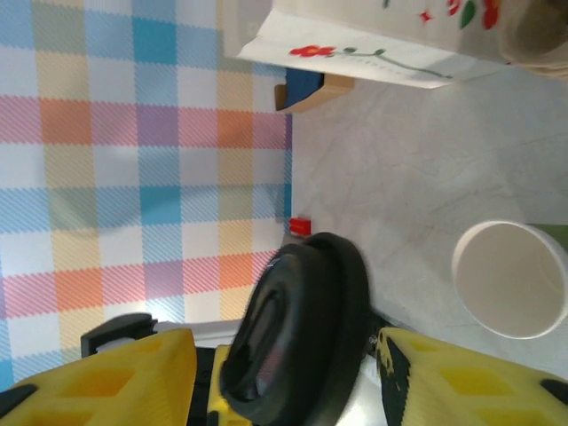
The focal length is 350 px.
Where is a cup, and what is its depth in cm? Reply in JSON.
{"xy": [509, 265], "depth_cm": 27.6}
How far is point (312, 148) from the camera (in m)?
0.733
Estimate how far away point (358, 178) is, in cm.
59.4
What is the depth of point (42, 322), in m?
0.725
